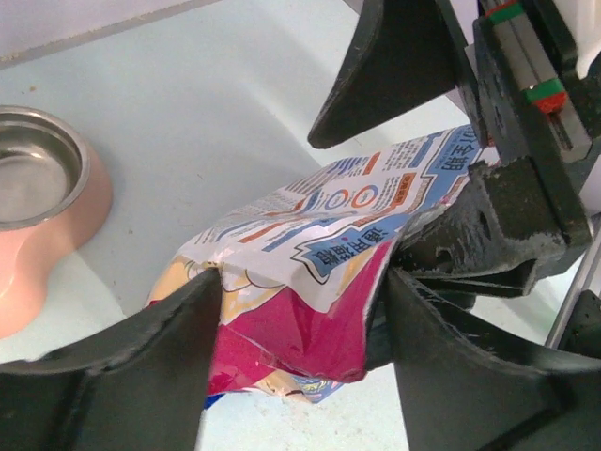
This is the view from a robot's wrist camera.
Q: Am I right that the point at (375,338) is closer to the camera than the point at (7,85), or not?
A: Yes
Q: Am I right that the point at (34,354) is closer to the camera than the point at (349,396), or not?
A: Yes
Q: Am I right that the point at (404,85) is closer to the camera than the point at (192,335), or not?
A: No
